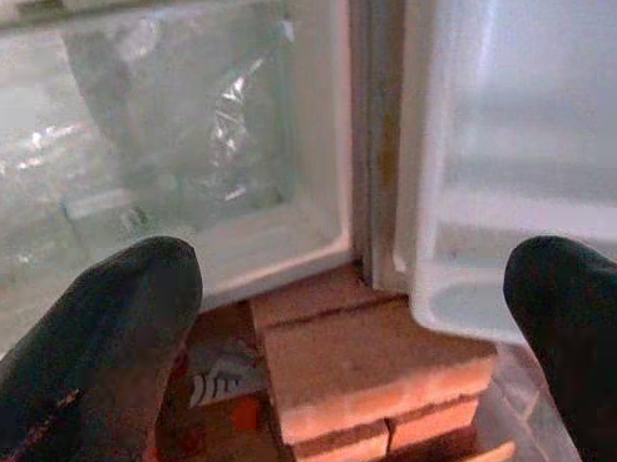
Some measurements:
Is the spot at x=225, y=99 at less than 80cm from the camera? Answer: Yep.
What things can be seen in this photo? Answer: An open fridge, its door, bricks, and two gripper fingers
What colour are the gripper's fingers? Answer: Black
Please compare the spot at x=31, y=36 and the spot @ x=104, y=129 and say which is nearer to the camera. Answer in a sentence. Answer: From the camera's viewpoint, the closer of the spot at x=31, y=36 and the spot @ x=104, y=129 is the spot at x=31, y=36.
How much farther from the camera is the spot at x=472, y=357 than the spot at x=233, y=1? Answer in a sentence. Answer: The difference in camera distance, the spot at x=472, y=357 minus the spot at x=233, y=1, is 6.1cm.
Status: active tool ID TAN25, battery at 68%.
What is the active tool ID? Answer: The active tool ID is TAN25.
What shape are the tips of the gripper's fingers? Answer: Rounded
Is the camera more than 10cm away from the spot at x=482, y=205? Answer: Yep.
